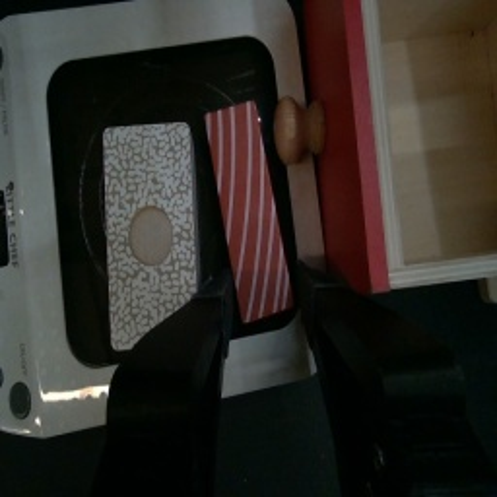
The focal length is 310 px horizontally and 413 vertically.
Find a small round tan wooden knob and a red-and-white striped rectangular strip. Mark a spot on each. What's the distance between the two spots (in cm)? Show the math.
Small round tan wooden knob: at (299, 131), depth ≈ 14.1 cm
Red-and-white striped rectangular strip: at (257, 259), depth ≈ 14.6 cm
Gap in the image plane ≈ 4.9 cm
Depth gap = 14.6 - 14.1 = 0.5 cm
Total distance = √(gap in the image plane² + depth gap²) = √(4.9² + 0.5²) = 4.9 cm
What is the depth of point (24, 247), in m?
0.15
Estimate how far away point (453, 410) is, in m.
0.07
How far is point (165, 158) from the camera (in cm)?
14.0
